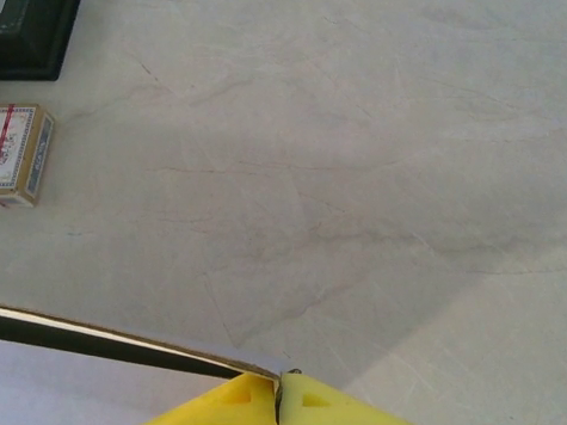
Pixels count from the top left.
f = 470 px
Looking at the spot at (x=445, y=114) and the spot at (x=215, y=407), the one further back is the spot at (x=445, y=114).
Looking at the spot at (x=294, y=44) and the spot at (x=19, y=178), the one further back is the spot at (x=294, y=44).
The spot at (x=123, y=148) is at a depth of 11.0 inches.
The camera's distance to the spot at (x=35, y=190) comes out to 10.6 inches.
Along the camera's viewing axis, the spot at (x=232, y=115) is 11.1 inches out.
